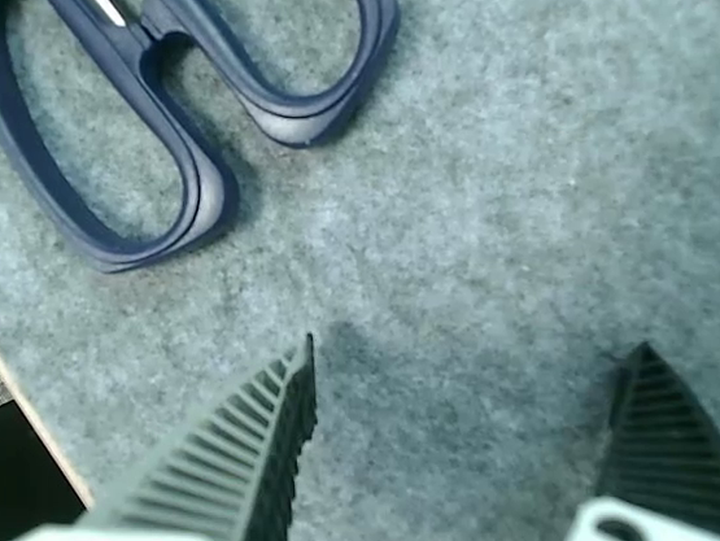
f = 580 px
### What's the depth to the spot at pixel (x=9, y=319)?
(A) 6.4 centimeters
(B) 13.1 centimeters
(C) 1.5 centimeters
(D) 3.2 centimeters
B

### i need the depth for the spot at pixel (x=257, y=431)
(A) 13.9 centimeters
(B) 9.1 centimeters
B

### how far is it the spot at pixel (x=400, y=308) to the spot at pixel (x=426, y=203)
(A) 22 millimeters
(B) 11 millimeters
A

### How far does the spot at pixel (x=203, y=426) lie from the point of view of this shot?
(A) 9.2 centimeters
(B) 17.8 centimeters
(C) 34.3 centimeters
A

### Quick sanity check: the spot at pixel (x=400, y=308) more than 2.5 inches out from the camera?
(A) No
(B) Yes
B

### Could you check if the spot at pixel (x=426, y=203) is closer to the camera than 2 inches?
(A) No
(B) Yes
A

